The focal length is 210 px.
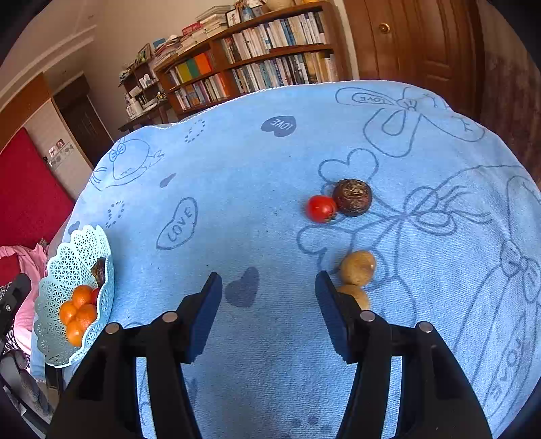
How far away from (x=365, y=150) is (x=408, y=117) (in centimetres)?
13.6

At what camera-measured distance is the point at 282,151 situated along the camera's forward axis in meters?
0.28

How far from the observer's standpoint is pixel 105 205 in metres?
0.32

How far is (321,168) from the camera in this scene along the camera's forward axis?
0.24 meters

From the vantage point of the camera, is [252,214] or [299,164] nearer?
[252,214]

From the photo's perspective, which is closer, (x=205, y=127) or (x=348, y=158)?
(x=348, y=158)

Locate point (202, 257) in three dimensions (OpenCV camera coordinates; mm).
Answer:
(-68, 36, 205)

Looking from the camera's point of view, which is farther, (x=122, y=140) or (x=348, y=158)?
(x=122, y=140)

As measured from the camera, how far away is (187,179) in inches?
12.00

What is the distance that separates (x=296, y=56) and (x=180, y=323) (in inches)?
53.11

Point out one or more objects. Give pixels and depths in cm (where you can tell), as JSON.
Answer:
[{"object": "blue towel", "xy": [271, 161], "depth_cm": 27.0}, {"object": "pale blue lattice basket", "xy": [54, 280]}, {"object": "red tomato", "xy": [320, 208], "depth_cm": 17.9}, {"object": "dark brown fruit", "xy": [352, 197], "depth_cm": 17.7}]

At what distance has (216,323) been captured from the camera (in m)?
0.16

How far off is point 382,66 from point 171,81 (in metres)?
1.82

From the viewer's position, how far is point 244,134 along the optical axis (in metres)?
0.35

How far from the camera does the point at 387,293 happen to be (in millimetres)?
132

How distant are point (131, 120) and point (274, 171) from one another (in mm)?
2747

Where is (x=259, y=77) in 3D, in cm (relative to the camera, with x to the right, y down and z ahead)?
(-6.4, -98.4, 116.5)

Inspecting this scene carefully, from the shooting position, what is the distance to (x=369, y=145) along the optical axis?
239 mm
